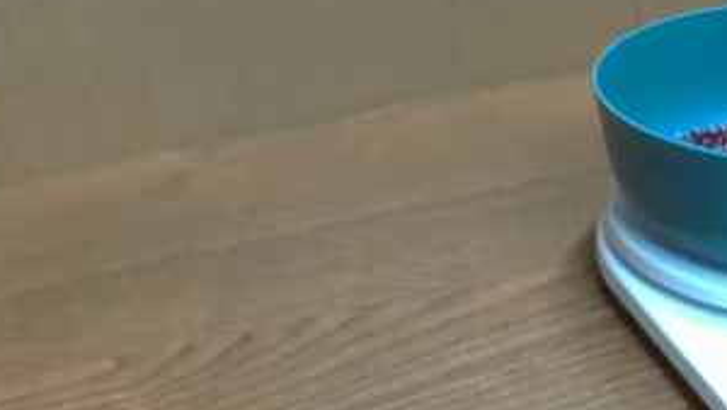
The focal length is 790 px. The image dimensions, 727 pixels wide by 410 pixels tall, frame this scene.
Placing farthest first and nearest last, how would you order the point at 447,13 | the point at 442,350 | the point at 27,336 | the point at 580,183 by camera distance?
the point at 447,13 → the point at 580,183 → the point at 27,336 → the point at 442,350

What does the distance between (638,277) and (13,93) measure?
1.499ft

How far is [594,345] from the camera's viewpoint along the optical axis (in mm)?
356

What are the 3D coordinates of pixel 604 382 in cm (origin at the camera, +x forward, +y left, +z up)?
(33.6, -10.1, -7.5)

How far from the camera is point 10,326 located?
0.427 m

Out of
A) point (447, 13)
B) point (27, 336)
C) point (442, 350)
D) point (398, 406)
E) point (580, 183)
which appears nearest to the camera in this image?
point (398, 406)

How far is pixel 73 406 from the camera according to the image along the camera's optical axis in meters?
0.364

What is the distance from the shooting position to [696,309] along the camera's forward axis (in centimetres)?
33.0

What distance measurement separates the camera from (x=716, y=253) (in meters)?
0.314

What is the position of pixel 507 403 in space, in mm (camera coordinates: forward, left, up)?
(332, -60, -83)

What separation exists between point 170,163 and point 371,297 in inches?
9.61

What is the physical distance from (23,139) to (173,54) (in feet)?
0.444

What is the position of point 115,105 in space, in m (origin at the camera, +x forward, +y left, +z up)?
(0.592, 0.190, 0.076)

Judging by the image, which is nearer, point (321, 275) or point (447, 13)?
point (321, 275)

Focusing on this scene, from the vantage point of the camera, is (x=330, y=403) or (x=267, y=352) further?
(x=267, y=352)

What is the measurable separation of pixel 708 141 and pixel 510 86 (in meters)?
0.245

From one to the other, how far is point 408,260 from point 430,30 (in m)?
0.239

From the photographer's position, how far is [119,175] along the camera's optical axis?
58.1cm

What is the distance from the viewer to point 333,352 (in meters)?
0.374

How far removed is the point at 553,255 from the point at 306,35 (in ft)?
0.891

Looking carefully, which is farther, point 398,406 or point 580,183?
point 580,183

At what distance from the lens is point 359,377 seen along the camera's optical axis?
35.8cm

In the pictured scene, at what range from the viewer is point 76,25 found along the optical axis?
56.0cm
